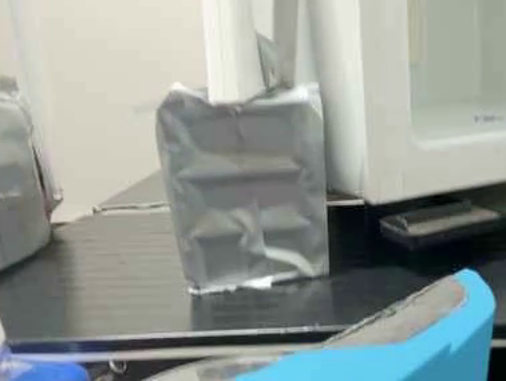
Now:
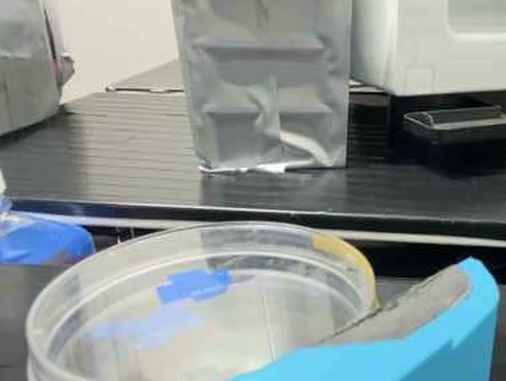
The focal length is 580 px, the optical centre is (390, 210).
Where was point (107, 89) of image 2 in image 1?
[94, 210]
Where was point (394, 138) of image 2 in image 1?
[373, 241]
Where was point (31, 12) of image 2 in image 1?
[21, 152]
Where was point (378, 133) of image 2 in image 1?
[357, 238]
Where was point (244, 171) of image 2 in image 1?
[232, 289]
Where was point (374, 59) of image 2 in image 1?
[348, 169]
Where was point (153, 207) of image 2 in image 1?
[145, 338]
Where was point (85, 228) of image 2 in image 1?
[80, 365]
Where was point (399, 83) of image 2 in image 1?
[373, 192]
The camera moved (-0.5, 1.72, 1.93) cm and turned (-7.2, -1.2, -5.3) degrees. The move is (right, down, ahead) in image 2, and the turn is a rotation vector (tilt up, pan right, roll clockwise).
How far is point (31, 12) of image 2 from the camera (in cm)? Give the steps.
In image 1: (21, 152)
Lens distortion: too large to triangulate
Depth ~ 41.9 cm
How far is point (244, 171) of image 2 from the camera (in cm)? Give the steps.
In image 1: (232, 289)
Lens distortion: small
Without the rotation = (232, 289) rotated by (7.2, 1.2, 5.3) degrees = (243, 201)
Disparity in y = 201 - 171 = 30 px
Pixels from centre = 201 - 210 = -9 px
Depth = (focal length * move down - pixels from centre * move ahead) / disparity = (580 * 1.72 - (-9) * 1.93) / 30 = (997.6 - (-17.37)) / 30 = 1014.97 / 30 = 33.8 cm
